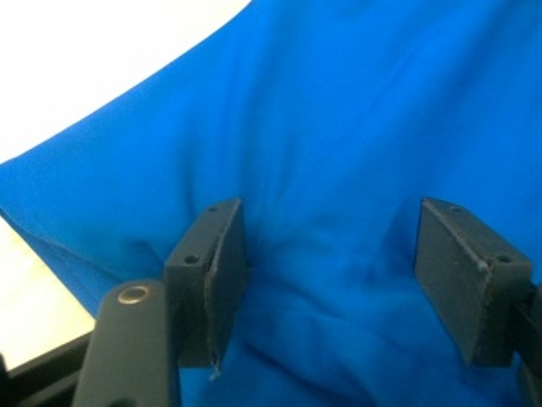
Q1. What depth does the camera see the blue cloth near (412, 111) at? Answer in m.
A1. 0.136 m

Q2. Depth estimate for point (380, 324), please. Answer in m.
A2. 0.090 m

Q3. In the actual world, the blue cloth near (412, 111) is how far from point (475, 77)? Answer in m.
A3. 0.043 m

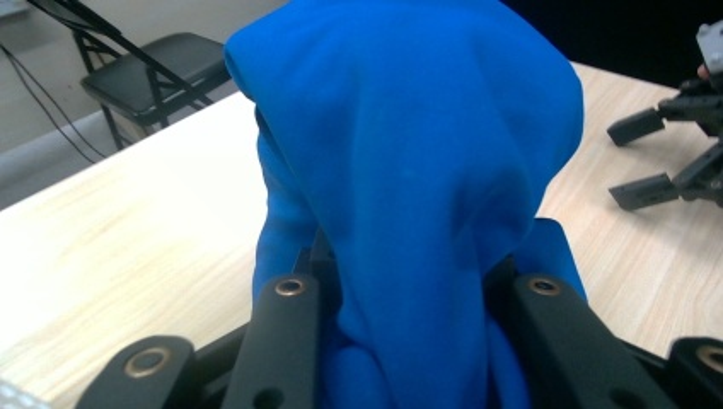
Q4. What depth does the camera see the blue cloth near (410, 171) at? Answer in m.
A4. 0.067 m

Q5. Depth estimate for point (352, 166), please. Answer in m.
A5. 0.073 m

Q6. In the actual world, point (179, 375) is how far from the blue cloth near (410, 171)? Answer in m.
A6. 0.050 m

